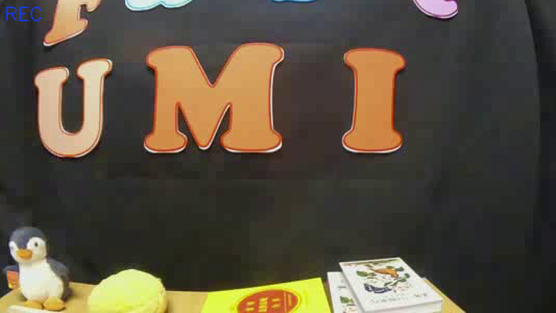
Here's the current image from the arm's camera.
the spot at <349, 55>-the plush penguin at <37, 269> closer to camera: the plush penguin at <37, 269>
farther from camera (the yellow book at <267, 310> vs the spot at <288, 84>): the spot at <288, 84>
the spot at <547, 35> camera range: 29 in
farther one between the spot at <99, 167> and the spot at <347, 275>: the spot at <99, 167>
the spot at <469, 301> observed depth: 32 in
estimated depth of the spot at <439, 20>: 32 in
